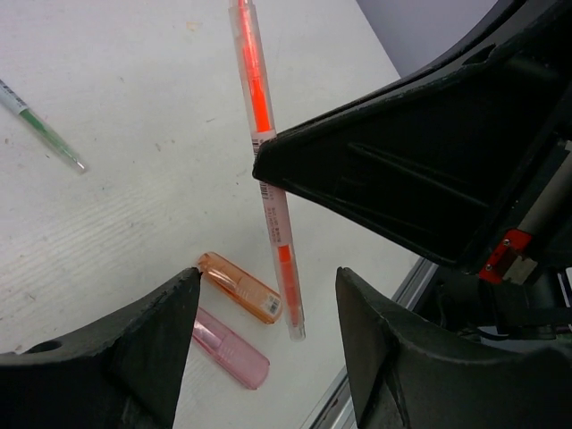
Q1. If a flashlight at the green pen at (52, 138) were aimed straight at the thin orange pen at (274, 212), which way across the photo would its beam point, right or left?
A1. right

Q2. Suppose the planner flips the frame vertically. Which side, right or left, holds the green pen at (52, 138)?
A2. left

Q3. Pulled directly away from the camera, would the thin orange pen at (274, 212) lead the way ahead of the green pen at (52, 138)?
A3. no

